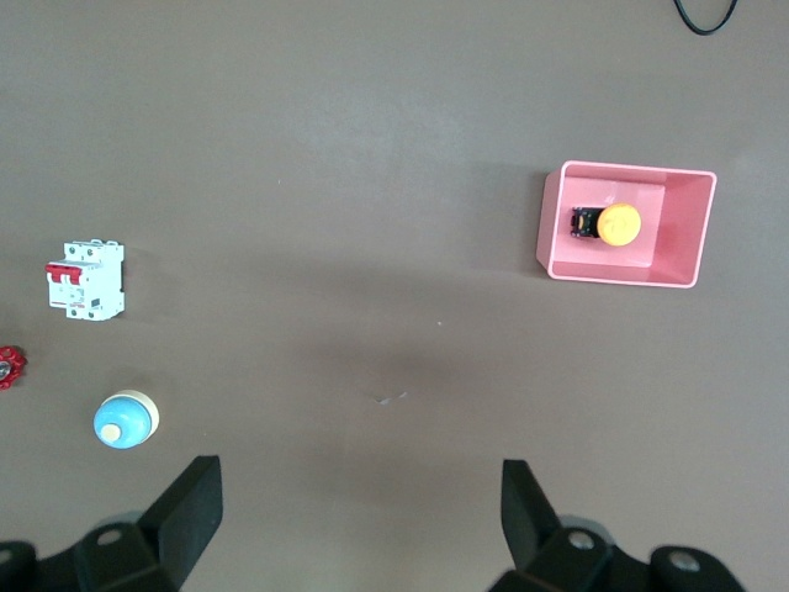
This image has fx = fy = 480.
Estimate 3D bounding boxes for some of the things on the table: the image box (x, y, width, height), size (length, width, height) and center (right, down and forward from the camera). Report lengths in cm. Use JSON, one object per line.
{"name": "white circuit breaker", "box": [46, 239, 79, 82], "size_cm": [7.7, 4.1, 7.4], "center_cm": [-30.7, -1.8, 48.4]}
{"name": "blue and white bottle", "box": [94, 390, 65, 59], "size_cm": [5.7, 5.5, 4.2], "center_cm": [-29.6, 13.4, 53.0]}

